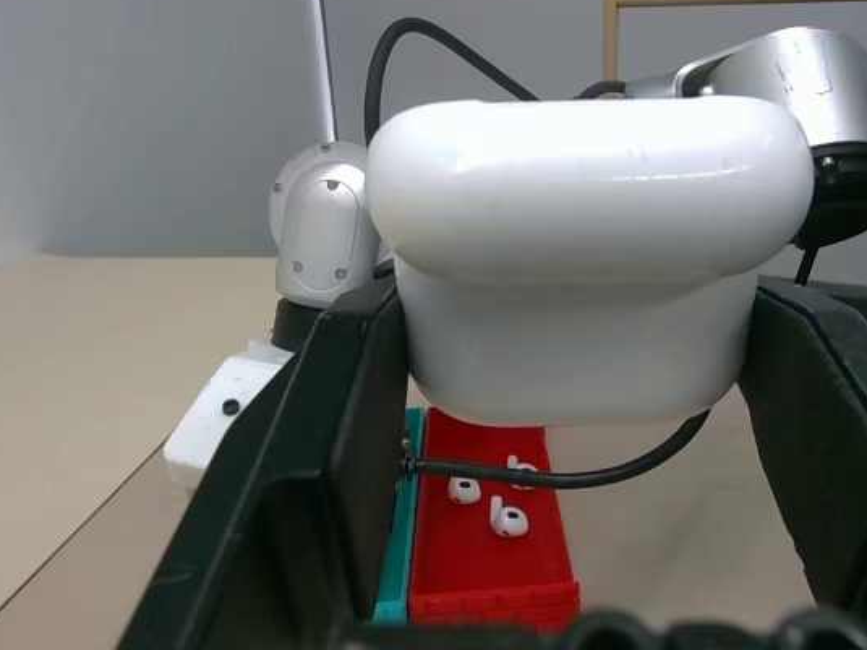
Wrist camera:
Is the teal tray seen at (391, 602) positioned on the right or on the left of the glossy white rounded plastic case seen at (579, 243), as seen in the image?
Left
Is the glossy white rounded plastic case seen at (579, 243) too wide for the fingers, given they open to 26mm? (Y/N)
Y
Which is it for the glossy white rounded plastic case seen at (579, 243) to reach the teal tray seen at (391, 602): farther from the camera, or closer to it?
Farther
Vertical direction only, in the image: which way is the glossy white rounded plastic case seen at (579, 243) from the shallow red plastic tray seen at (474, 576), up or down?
Up
